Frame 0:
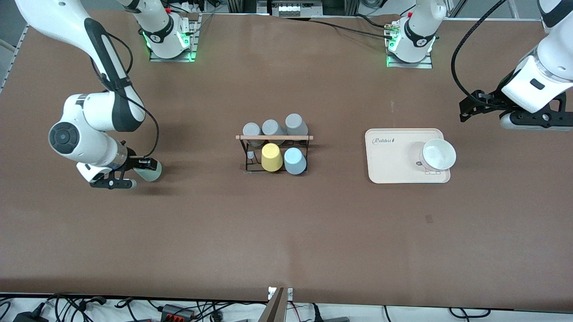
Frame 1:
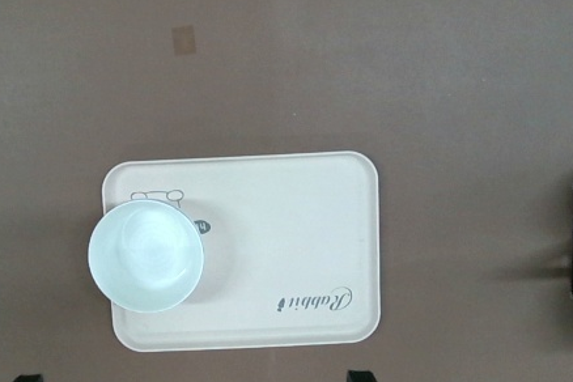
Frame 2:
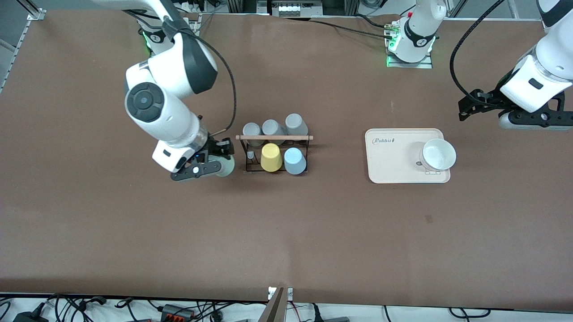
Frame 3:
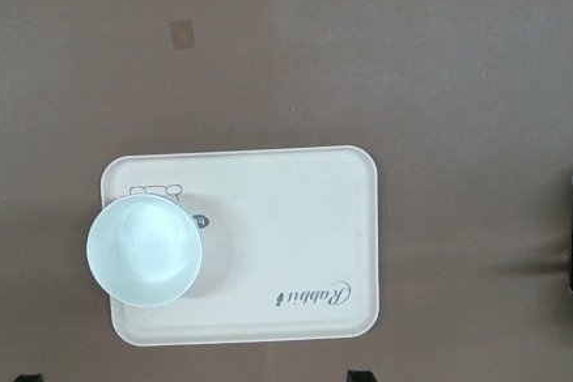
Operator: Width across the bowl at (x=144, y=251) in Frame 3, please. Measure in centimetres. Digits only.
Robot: 11.8
